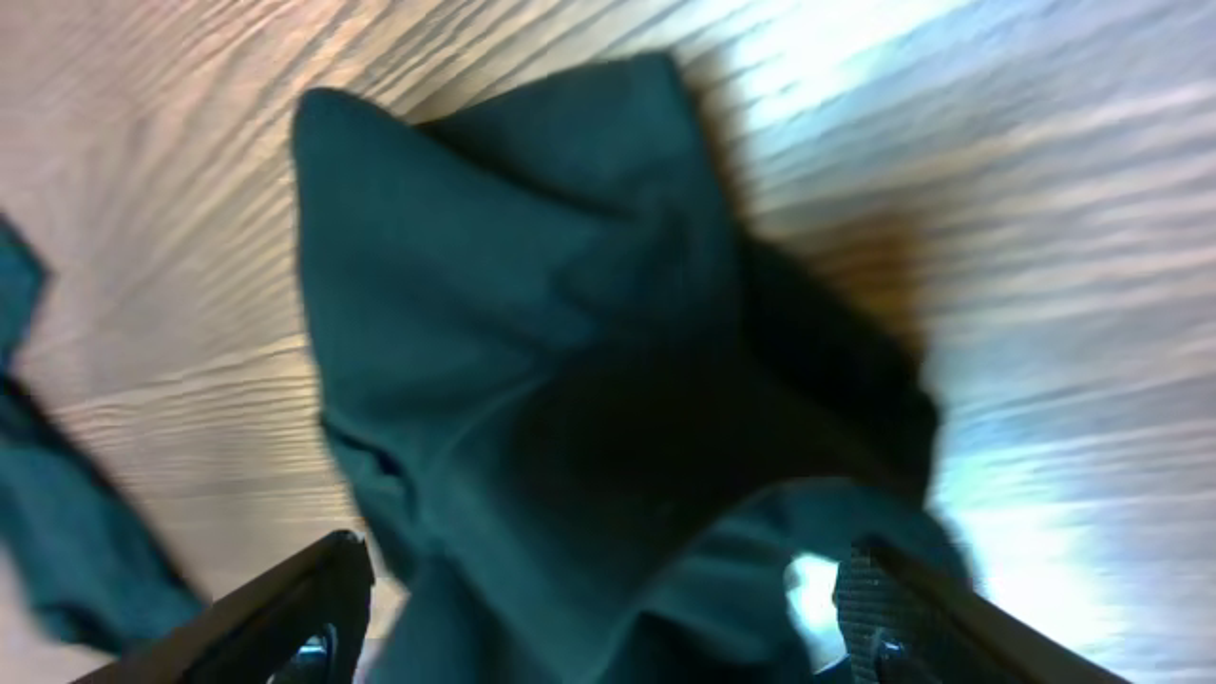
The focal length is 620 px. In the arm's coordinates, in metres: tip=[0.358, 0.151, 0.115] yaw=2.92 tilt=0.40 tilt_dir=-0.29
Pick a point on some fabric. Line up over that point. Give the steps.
Fabric: pixel (648, 350)
Where the gripper would land: (746, 318)
Gap right in the picture ≈ -0.026 m
Gap up in the picture ≈ -0.008 m
Picture right, in the arm's axes = (cos(yaw), sin(yaw)) = (cos(2.92), sin(2.92)) = (-0.976, 0.220)
Picture up, in the arm's axes = (-sin(yaw), cos(yaw)) = (-0.220, -0.976)
Move = gap right * picture right + gap up * picture up = -0.026 * (-0.976, 0.220) + (-0.008) * (-0.220, -0.976) = (0.027, 0.002) m
Goal = tip + move = (0.358, 0.151) + (0.027, 0.002) = (0.385, 0.153) m
Length of the move = sqrt(0.027^2 + 0.002^2) = 0.027 m
Already lined up (within 0.02 m)? 0.027 >= 0.02, so no
